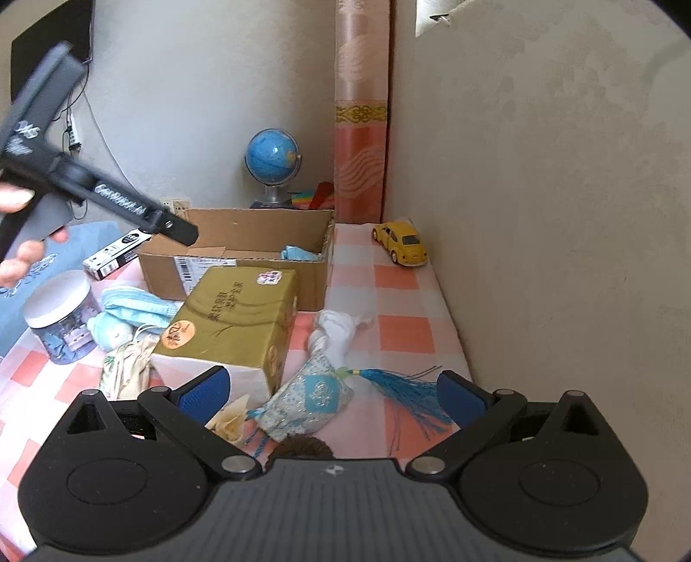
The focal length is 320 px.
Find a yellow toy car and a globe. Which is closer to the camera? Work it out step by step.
Yellow toy car: pixel (399, 237), depth ~ 43.8 cm
Globe: pixel (272, 158), depth ~ 105.0 cm
Depths: 43.8 < 105.0
Answer: yellow toy car
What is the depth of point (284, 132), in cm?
106.4
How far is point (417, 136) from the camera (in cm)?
52.3
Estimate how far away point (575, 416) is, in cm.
6.9
